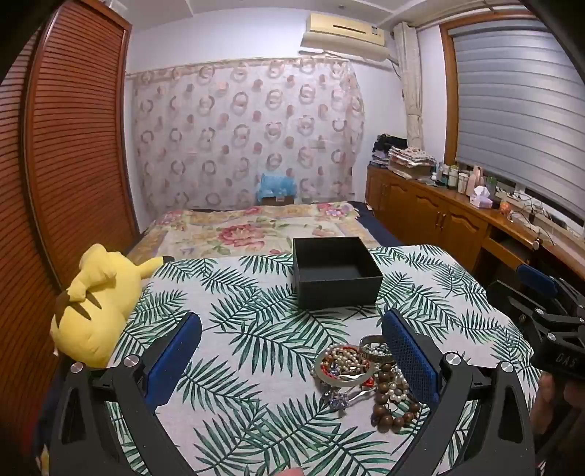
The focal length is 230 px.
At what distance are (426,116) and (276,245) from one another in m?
1.975

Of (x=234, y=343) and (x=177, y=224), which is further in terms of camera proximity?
(x=177, y=224)

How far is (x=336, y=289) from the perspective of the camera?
1.048 feet

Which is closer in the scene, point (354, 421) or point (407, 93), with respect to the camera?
point (354, 421)

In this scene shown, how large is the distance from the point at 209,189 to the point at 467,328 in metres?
2.223

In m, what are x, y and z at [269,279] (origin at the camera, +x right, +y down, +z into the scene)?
(-0.041, 0.054, 0.404)

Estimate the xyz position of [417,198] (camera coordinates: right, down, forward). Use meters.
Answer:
(0.986, -0.402, 1.544)

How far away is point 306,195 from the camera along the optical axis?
2261 mm

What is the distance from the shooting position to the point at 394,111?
1.951 meters

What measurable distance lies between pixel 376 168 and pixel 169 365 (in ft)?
7.802

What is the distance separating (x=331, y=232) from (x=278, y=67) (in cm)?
170.2

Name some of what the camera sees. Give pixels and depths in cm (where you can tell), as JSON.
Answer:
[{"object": "yellow plush toy", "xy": [99, 304]}, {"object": "leaf-print tablecloth", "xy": [256, 330], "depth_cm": 30.3}, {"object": "wooden wardrobe", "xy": [66, 147]}, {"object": "cluttered wooden counter", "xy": [457, 205], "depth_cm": 115.3}, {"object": "floral cover", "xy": [256, 227], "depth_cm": 130.6}]

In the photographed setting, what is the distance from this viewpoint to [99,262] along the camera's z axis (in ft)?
1.565

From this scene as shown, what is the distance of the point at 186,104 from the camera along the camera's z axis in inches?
63.81

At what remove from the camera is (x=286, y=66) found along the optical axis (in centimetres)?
162.0

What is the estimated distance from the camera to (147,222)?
2.073 metres

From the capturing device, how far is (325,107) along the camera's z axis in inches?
73.52

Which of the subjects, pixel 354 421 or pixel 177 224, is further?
pixel 177 224
